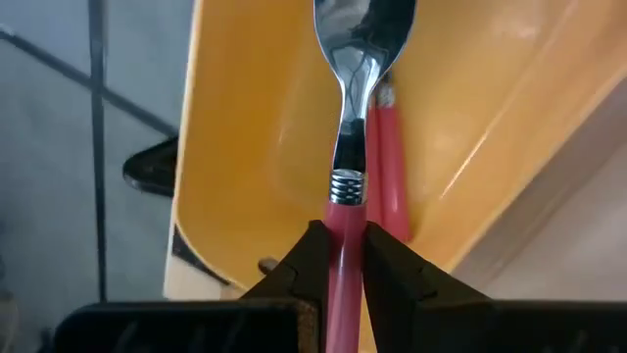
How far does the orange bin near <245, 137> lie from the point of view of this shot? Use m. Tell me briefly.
The orange bin near <245, 137> sits about 0.188 metres away.
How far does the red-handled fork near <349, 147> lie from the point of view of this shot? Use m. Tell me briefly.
The red-handled fork near <349, 147> sits about 0.090 metres away.
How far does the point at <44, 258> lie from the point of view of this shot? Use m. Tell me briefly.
The point at <44, 258> sits about 2.393 metres away.
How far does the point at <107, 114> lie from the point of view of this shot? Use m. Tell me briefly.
The point at <107, 114> sits about 1.480 metres away.
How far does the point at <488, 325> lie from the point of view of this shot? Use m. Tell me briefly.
The point at <488, 325> sits about 0.040 metres away.
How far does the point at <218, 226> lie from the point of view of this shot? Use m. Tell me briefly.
The point at <218, 226> sits about 0.185 metres away.
